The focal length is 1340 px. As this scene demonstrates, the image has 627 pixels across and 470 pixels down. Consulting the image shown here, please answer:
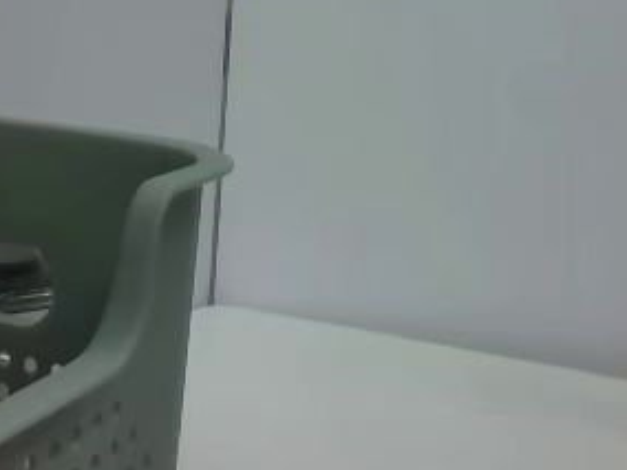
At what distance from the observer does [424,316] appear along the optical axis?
2.944 ft

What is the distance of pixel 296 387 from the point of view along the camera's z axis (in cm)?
77.5

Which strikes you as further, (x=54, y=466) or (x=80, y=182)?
(x=80, y=182)

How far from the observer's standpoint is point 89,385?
0.943 feet

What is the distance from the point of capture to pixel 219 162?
35.9 centimetres

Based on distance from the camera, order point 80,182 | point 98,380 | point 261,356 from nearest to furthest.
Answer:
point 98,380 < point 80,182 < point 261,356

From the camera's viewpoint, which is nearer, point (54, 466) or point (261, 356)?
point (54, 466)

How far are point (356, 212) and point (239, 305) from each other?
0.107 meters

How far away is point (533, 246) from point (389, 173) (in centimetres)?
10.2

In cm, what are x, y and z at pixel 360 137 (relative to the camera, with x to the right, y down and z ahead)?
(3.1, -6.4, 88.6)

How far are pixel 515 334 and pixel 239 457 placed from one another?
277 millimetres

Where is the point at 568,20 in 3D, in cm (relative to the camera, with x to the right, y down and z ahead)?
(15.8, -13.4, 83.8)

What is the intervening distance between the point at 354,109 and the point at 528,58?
117mm

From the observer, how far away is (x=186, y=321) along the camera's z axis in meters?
0.357

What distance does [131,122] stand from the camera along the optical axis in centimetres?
79.8

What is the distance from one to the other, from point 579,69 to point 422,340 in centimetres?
20.2

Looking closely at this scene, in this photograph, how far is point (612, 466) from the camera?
0.703 meters

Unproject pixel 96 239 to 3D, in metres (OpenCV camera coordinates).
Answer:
(-0.065, 0.001, 0.400)

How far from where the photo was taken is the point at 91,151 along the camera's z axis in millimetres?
396

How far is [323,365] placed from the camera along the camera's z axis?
821 millimetres

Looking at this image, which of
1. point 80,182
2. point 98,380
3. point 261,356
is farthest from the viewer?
point 261,356

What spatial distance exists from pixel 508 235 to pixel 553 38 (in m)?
0.129
